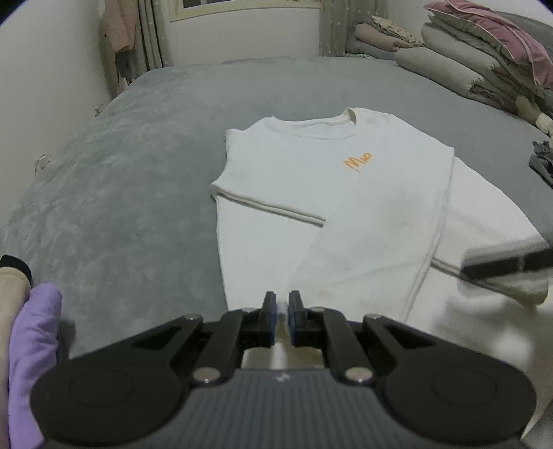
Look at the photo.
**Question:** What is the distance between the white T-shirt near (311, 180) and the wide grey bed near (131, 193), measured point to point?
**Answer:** Approx. 21.6 centimetres.

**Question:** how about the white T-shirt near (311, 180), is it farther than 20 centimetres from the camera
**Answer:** Yep.

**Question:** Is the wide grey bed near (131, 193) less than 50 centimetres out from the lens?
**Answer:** Yep.

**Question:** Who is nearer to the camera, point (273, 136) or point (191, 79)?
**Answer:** Point (273, 136).

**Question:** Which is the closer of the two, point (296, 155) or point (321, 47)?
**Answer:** Point (296, 155).

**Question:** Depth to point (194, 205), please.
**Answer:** Approx. 25.5 centimetres.

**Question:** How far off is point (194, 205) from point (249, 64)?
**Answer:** Approx. 100.2 centimetres.

